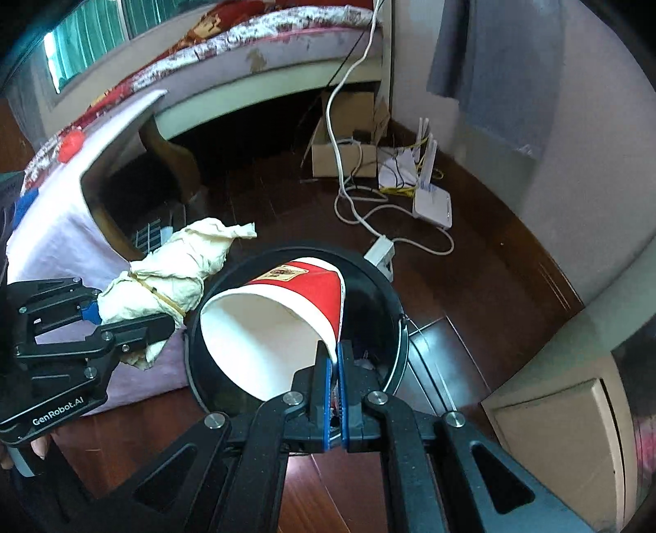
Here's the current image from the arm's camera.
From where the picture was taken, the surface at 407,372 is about 18 inches away.
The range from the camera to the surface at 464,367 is 17 inches.
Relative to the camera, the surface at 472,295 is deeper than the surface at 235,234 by 15 inches.
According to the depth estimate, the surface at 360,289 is 12 inches from the camera.
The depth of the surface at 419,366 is 18 inches.
